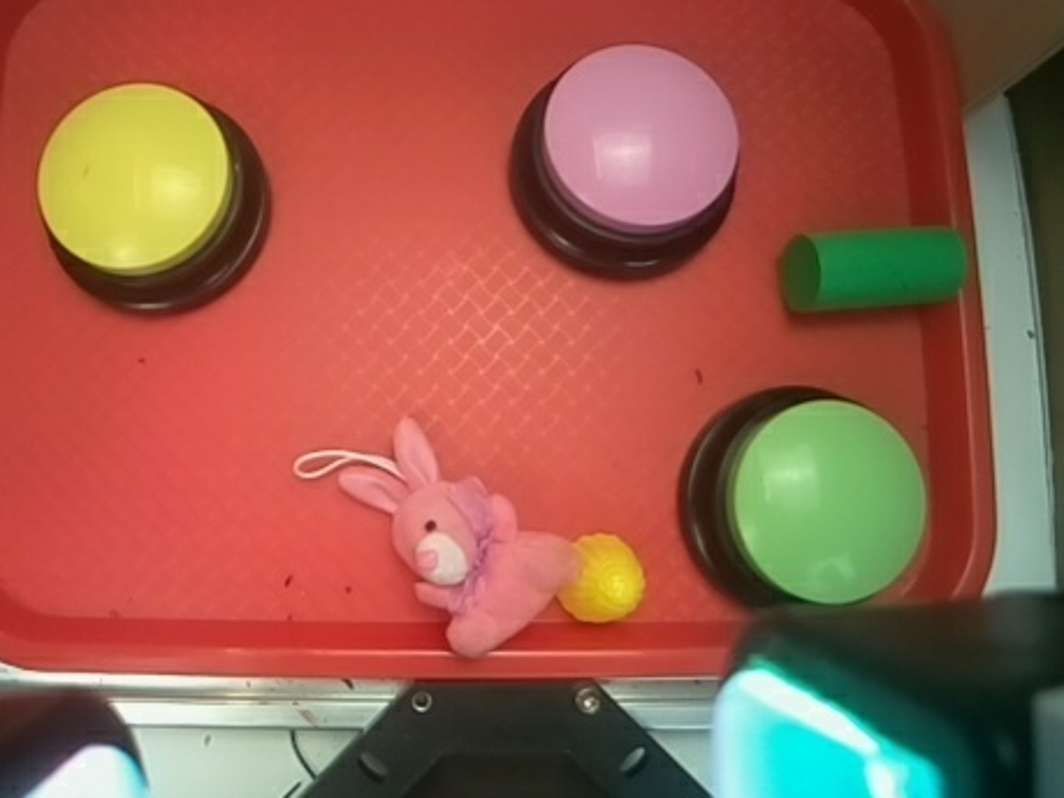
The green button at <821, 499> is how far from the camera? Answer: 26.1 centimetres
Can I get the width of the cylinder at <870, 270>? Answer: 2.9 centimetres
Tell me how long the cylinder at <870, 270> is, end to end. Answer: 7.0 centimetres
